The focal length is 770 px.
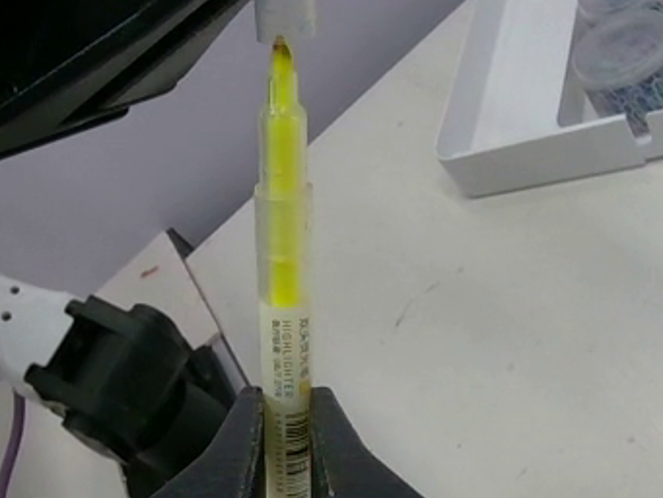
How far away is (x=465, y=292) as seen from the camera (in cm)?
51.0

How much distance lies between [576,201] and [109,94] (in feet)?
1.31

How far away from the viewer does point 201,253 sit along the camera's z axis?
28.48 inches

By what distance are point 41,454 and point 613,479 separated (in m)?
0.49

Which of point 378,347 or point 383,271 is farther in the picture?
point 383,271

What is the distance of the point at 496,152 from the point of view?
0.52 meters

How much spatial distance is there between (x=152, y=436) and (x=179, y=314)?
0.674 ft

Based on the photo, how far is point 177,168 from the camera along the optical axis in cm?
74.8

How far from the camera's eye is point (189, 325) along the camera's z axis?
0.65 m

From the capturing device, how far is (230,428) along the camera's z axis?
11.9 cm

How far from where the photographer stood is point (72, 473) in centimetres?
61.3

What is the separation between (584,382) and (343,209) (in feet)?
0.91

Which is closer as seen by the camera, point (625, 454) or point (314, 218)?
point (625, 454)

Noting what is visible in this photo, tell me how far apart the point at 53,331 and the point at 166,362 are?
0.07 meters

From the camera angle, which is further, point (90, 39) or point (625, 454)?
point (625, 454)

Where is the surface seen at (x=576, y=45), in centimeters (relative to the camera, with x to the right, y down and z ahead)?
(17.0, -14.0, 54.8)

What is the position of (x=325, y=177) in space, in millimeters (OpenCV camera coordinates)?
(-6, -62, 684)

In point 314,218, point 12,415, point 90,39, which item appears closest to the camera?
point 90,39

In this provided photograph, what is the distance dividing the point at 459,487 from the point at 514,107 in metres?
0.30

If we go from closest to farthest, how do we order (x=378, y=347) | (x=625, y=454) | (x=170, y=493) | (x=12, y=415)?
(x=170, y=493)
(x=625, y=454)
(x=378, y=347)
(x=12, y=415)

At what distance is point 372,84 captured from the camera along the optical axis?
78.7 cm

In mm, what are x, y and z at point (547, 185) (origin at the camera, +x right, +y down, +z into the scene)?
(146, -42, 528)

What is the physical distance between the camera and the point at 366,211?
2.047 feet
